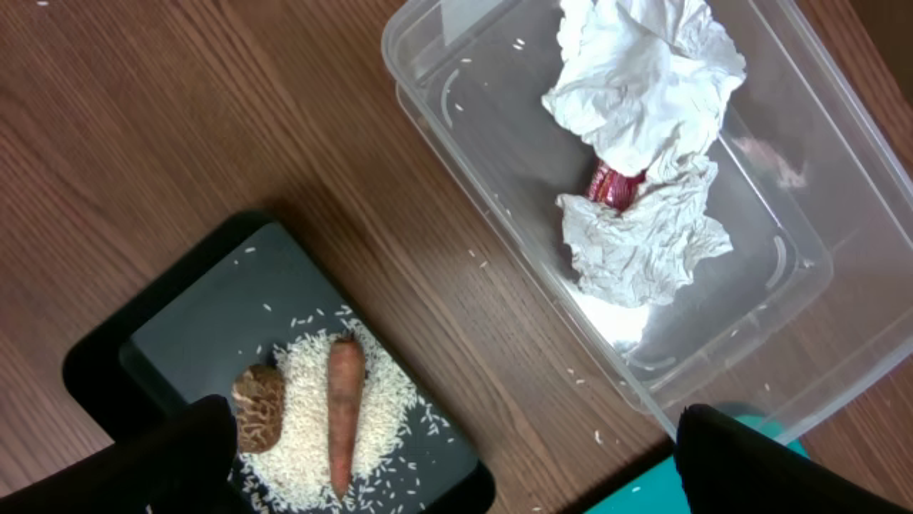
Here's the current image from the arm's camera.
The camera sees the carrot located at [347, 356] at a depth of 32.5 cm.
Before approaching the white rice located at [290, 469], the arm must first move 12.8 cm to the left and 22.9 cm down.
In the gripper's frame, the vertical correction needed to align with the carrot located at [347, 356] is 13.3 cm down.
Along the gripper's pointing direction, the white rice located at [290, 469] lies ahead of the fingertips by 17.6 cm.
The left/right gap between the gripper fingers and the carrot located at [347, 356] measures 7.7 cm to the left.
